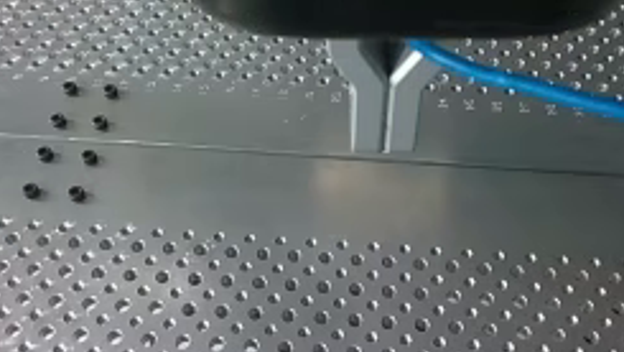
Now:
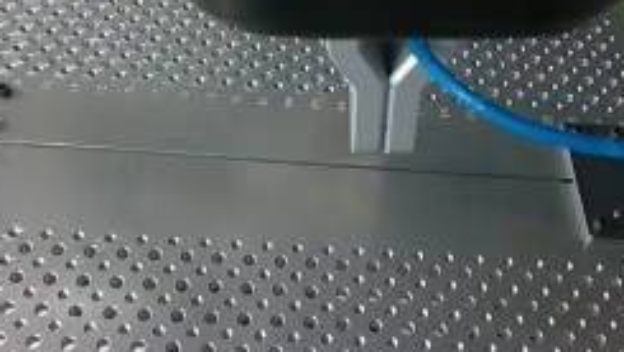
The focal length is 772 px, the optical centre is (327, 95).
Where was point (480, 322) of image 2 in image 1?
[598, 327]
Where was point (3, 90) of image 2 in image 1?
[110, 92]
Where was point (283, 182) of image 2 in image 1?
[387, 181]
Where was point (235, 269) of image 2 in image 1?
[343, 269]
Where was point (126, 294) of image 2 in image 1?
[236, 293]
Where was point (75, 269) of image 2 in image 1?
[186, 267]
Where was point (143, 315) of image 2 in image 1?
[254, 314]
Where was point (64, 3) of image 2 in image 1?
[164, 6]
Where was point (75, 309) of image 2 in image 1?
[188, 308]
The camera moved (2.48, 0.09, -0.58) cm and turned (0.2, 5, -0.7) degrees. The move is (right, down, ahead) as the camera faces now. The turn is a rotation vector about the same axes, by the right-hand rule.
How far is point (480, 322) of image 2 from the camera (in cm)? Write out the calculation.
Same point in image 1: (598, 327)
Lens distortion: small
Corrected for the turn = (598, 327) rotated by (-0.2, -5, 0.7) degrees = (522, 327)
Shift in x = 522 - 480 = 42 px
Pixels from centre = 522 - 327 = 195 px
Depth = (focal length × move right - pixels from centre × move ahead) / shift = (772 × 2.48 - 195 × (-0.58)) / 42 = (1914.56 - (-113.1)) / 42 = 2027.66 / 42 = 48.3 cm
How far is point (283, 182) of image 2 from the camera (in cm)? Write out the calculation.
Same point in image 1: (387, 181)
Lens distortion: small
Corrected for the turn = (387, 181) rotated by (-0.2, -5, 0.7) degrees = (318, 184)
Shift in x = 318 - 283 = 35 px
Pixels from centre = 318 - 327 = -9 px
Depth = (focal length × move right - pixels from centre × move ahead) / shift = (772 × 2.48 - (-9) × (-0.58)) / 35 = (1914.56 - 5.22) / 35 = 1909.34 / 35 = 54.6 cm
